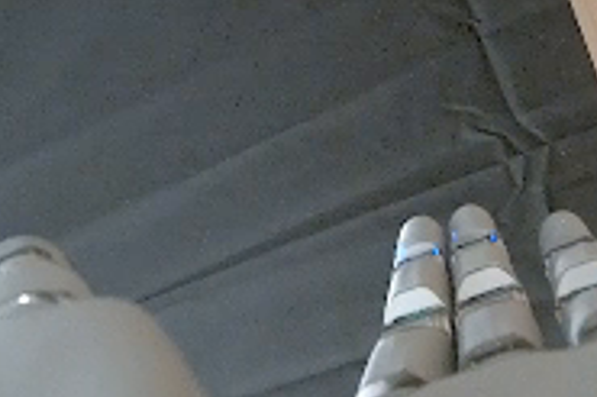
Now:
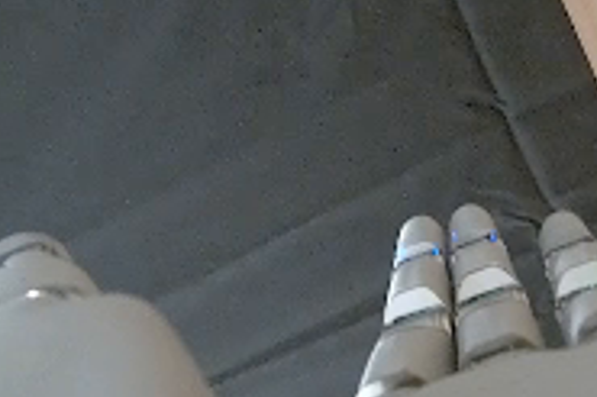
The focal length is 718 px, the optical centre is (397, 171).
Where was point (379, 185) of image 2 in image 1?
[352, 98]
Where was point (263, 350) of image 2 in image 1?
[237, 251]
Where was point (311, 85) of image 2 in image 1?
out of view
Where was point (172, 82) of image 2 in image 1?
out of view
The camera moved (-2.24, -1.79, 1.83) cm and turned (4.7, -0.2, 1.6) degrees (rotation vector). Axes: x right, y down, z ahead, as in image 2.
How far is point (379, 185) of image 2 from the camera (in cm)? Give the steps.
Match in image 1: (352, 98)
Lens distortion: small, but non-square pixels can throw off triangulation
Depth by eye ≈ 62.2 cm
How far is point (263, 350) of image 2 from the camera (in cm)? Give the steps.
Match in image 1: (237, 251)
Lens distortion: small, but non-square pixels can throw off triangulation
Depth by eye ≈ 59.9 cm
